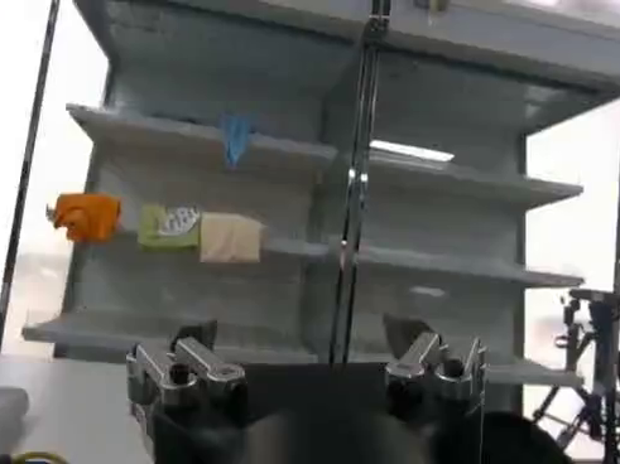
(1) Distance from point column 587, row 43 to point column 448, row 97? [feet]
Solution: 1.4
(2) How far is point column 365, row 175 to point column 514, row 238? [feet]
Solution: 2.2
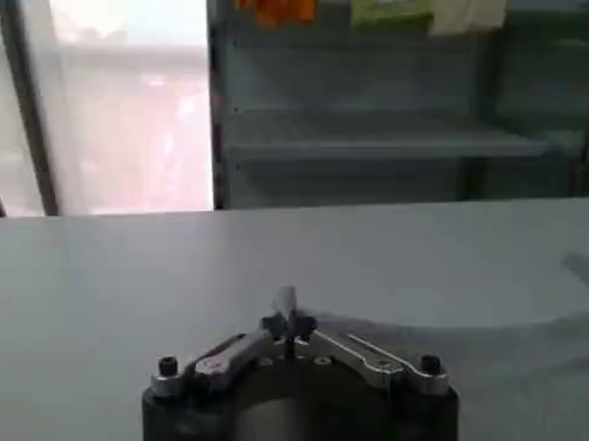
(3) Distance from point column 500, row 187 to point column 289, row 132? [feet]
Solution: 2.5
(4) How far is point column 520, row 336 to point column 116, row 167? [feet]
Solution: 5.0
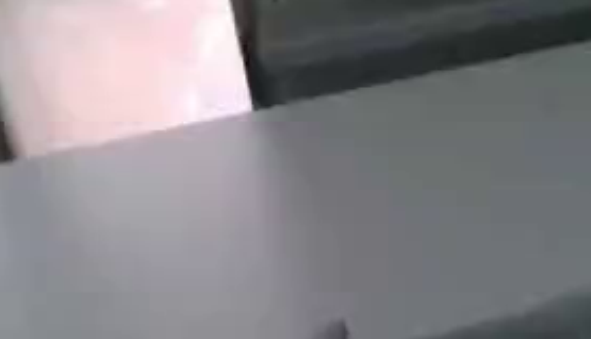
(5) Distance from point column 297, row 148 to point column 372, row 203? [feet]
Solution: 0.4
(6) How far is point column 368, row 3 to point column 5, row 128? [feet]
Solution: 3.3
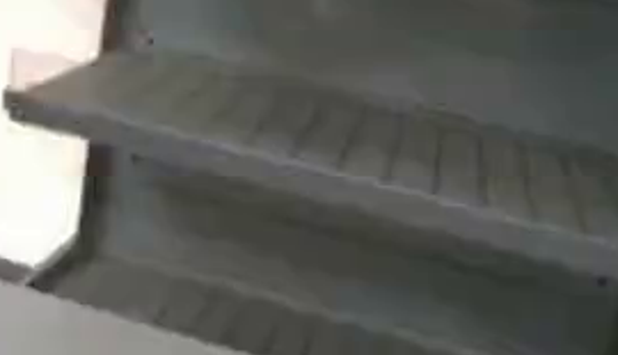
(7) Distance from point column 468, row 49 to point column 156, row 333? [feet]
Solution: 2.9
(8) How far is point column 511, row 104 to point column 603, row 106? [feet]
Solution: 0.4
